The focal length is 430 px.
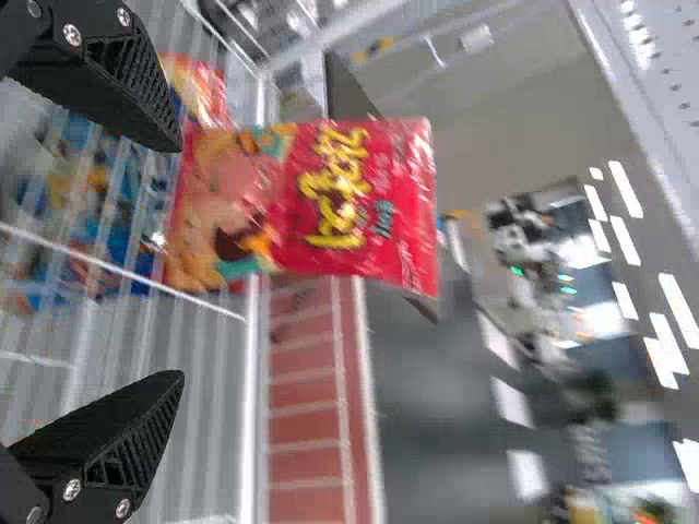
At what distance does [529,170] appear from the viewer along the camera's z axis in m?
2.23

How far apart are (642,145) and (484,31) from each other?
1779 millimetres

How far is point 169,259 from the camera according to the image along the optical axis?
1.114 feet

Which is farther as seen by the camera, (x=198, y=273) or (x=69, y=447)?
(x=198, y=273)

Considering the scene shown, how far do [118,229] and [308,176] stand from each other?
211mm

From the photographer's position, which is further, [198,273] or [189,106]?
[189,106]

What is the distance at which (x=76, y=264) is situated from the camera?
410mm

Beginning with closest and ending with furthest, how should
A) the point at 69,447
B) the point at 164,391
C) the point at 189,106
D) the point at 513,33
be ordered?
the point at 69,447, the point at 164,391, the point at 189,106, the point at 513,33

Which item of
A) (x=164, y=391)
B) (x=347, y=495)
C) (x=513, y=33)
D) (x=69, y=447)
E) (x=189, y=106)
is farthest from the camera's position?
(x=513, y=33)

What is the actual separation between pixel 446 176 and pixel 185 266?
2.12 m

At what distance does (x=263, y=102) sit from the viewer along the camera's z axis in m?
0.56

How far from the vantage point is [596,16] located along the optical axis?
0.34 m

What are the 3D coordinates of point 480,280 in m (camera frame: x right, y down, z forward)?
(1.785, 0.293, 6.124)

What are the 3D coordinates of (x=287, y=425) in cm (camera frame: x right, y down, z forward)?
(-5.5, 13.6, 35.2)

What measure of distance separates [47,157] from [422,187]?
0.40m

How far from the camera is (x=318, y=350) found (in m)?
0.36

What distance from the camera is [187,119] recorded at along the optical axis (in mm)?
446

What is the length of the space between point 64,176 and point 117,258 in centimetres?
11.6

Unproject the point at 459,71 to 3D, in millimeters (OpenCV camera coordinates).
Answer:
(447, -804, 1826)

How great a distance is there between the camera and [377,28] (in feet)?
7.40

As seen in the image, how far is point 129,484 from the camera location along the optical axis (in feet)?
0.39

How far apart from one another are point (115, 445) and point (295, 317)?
273 mm

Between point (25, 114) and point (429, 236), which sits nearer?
point (429, 236)
